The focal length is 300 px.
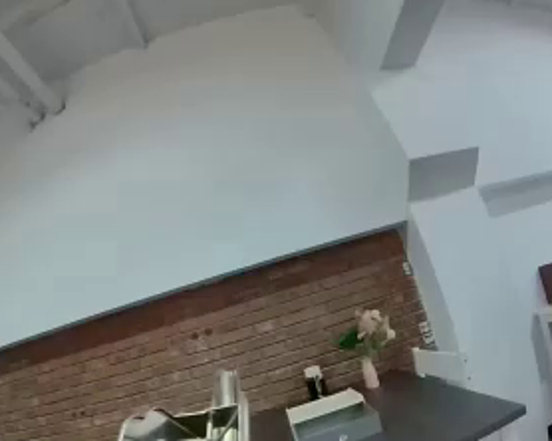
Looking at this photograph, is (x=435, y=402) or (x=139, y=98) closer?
(x=435, y=402)

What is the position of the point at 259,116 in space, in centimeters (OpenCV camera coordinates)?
(-8.3, -55.3, 160.9)

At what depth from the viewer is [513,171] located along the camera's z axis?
153.9cm

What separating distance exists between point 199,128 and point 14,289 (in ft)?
4.37

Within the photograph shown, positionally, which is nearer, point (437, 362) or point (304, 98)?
point (437, 362)

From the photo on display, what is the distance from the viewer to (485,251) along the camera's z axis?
130.2cm

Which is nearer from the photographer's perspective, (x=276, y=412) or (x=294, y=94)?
(x=276, y=412)

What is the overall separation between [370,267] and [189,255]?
2.878ft

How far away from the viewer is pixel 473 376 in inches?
43.03

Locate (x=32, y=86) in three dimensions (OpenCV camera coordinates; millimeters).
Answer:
(-1385, -880, 1460)

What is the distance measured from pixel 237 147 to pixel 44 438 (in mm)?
1912

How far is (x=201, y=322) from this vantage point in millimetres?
1345

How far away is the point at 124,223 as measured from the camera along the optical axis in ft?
4.54

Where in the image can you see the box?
[330,420]

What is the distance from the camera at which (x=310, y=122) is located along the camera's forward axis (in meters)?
1.60

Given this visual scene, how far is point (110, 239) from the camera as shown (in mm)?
1354

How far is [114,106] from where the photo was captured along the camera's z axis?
5.441ft

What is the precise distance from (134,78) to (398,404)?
2.15m
